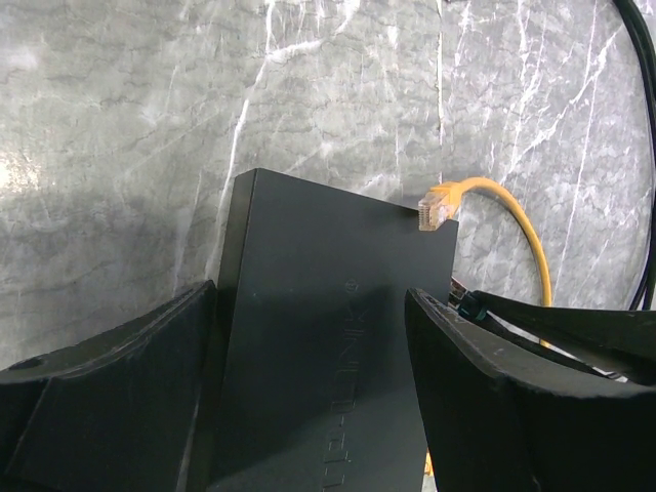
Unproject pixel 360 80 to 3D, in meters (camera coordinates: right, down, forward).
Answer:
(0.016, -0.081, 0.193)

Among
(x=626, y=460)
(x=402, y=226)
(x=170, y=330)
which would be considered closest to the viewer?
(x=626, y=460)

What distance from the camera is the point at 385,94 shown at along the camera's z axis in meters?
0.203

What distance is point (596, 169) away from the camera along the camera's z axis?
361 mm

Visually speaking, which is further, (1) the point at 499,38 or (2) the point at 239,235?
(1) the point at 499,38

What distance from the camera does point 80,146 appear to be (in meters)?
0.126

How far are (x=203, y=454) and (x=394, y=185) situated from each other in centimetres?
14.9

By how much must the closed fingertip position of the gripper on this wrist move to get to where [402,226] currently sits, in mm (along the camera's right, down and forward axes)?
(37, -27, 18)

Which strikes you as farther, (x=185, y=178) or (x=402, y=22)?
(x=402, y=22)

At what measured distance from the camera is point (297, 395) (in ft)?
0.463

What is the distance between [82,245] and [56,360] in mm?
59

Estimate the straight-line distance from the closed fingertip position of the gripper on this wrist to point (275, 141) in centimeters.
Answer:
6.6

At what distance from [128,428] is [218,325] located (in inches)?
2.17

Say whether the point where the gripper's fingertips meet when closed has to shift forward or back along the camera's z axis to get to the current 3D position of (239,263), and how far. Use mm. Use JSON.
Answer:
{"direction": "back", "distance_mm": 19}

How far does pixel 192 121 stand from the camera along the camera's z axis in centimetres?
14.7

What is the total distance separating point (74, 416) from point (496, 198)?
261mm

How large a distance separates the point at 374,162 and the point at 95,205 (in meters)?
0.125

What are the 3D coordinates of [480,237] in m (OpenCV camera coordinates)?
(0.099, -0.007, 0.257)

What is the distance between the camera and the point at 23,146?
0.386ft

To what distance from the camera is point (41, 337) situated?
4.83 inches

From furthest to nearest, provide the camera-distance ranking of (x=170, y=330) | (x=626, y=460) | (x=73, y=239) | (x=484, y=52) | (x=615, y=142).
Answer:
(x=615, y=142), (x=484, y=52), (x=73, y=239), (x=170, y=330), (x=626, y=460)

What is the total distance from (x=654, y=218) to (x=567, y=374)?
52.1 cm

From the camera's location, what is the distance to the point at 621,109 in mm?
390

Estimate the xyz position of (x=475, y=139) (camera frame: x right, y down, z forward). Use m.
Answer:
(0.093, -0.068, 0.249)

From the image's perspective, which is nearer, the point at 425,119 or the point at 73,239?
the point at 73,239

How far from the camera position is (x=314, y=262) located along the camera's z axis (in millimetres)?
144

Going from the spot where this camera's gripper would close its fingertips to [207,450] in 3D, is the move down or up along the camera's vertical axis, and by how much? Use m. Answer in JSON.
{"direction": "down", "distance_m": 0.046}
